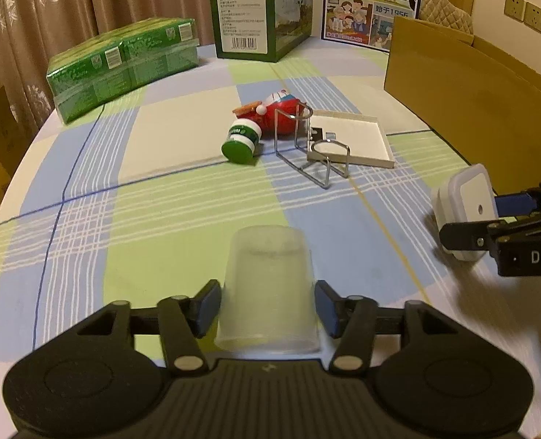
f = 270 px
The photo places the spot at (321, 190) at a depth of 230 mm.
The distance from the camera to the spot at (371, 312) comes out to 88 mm.
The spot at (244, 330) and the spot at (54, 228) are 222 mm apart.
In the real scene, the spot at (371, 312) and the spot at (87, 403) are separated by 90 mm, point to point.
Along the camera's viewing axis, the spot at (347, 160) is 244 mm out.
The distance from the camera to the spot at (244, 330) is 118 mm.
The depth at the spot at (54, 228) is 205 mm.
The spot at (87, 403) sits 38 mm from the camera.
